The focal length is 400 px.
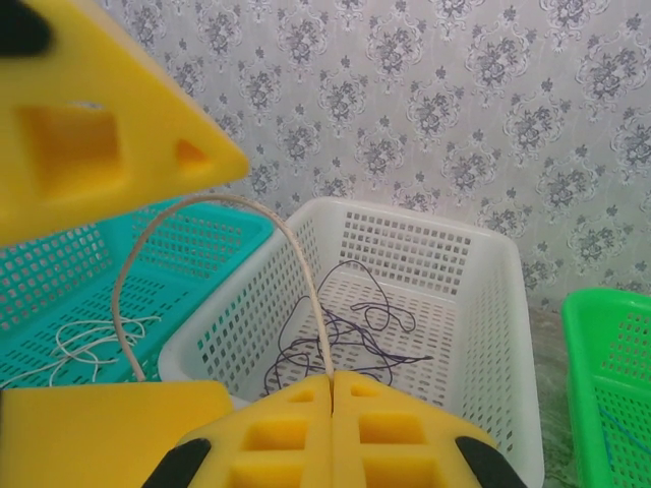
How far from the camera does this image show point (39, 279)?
0.444 metres

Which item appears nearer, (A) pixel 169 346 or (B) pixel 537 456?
(B) pixel 537 456

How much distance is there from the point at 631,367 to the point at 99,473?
49.7cm

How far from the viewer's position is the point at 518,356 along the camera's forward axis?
30.9cm

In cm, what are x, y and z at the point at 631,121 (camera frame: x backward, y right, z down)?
(-42.9, 33.2, -13.4)

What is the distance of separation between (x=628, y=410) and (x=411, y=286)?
25.9 cm

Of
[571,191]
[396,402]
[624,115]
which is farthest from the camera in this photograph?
[571,191]

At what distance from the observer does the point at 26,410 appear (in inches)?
4.12

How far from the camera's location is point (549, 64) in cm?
42.7

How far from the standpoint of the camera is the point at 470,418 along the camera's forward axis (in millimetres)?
341

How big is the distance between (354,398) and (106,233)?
0.532 m

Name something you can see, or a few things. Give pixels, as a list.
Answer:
- whitish cable (115, 305)

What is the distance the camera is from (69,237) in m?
0.475

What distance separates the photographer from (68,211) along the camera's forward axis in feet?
0.156

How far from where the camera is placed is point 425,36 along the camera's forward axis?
0.450 m

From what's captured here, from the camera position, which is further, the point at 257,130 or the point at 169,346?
the point at 257,130

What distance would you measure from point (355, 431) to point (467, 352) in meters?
0.399

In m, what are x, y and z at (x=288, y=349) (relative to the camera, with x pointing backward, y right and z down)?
(-0.422, -0.041, 0.111)
